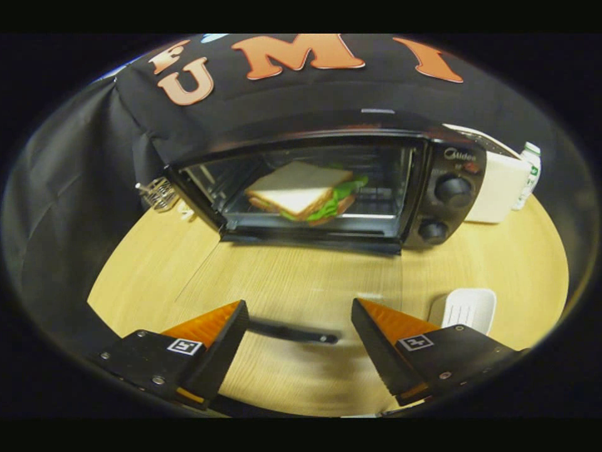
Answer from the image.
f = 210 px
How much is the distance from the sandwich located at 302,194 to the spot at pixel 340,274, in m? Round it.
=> I'd say 0.13m.
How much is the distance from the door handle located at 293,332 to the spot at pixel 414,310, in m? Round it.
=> I'd say 0.15m.
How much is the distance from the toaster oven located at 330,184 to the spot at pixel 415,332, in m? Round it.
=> I'd say 0.22m.
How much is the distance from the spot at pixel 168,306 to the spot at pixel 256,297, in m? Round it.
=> I'd say 0.17m.
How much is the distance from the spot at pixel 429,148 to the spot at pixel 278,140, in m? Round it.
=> I'd say 0.13m.
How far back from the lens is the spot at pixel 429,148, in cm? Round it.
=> Looks like 13cm.
